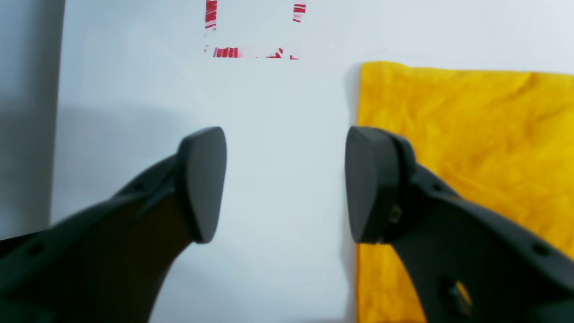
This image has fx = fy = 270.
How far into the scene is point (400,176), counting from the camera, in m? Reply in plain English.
The depth is 0.078 meters.

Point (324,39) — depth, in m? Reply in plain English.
Maybe 0.203 meters.

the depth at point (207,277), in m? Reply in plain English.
Point (207,277) sits about 0.219 meters away.

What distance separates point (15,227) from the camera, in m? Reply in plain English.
It's 0.396 meters away.

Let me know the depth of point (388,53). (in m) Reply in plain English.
Looks like 0.193 meters.

